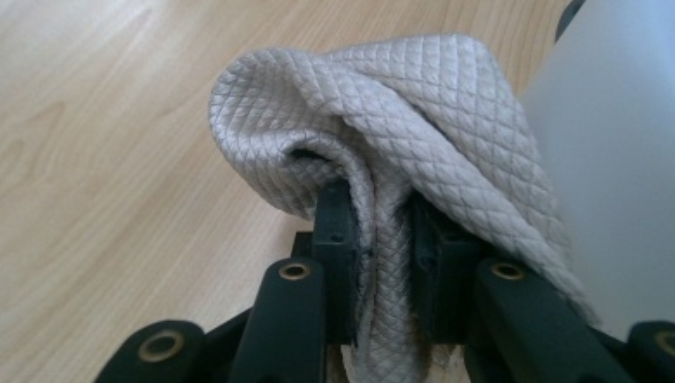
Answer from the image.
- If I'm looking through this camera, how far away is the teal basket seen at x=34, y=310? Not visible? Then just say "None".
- None
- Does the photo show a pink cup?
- No
